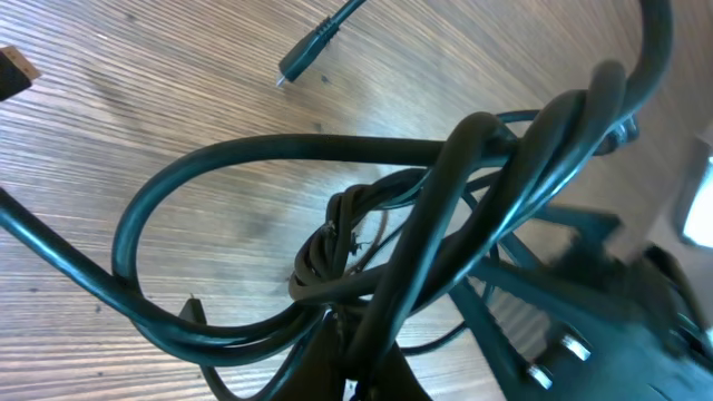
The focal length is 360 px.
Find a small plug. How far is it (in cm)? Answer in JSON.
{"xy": [303, 55], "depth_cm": 22.8}
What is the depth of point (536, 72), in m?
0.354
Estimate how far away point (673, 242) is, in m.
0.691
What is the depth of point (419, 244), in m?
0.069
